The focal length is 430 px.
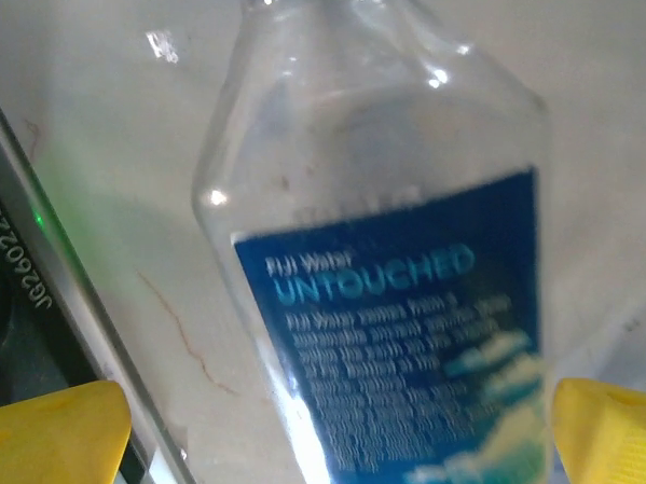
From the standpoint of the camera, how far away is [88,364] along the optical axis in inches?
5.35

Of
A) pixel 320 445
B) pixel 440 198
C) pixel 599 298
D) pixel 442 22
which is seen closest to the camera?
pixel 440 198

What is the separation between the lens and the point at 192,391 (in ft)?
0.447

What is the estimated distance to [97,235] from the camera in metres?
0.117

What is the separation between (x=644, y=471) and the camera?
66 millimetres

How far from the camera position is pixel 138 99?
0.103m

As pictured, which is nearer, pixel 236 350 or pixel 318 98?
pixel 318 98

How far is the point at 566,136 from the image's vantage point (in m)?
0.101

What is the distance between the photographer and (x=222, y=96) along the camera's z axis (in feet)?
0.333

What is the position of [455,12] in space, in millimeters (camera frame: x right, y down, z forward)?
(29, -51, 92)

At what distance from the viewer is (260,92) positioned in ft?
0.330

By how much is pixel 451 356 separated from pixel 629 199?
0.262 feet

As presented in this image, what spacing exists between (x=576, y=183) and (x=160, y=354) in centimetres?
12.7

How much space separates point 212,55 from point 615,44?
0.091 meters

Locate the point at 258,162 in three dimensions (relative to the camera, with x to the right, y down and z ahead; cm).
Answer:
(-1.6, -2.0, 10.5)

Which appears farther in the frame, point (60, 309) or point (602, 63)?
point (60, 309)

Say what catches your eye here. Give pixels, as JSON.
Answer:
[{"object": "clear blue-labelled plastic bottle", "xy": [384, 309]}]

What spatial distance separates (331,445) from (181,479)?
110mm
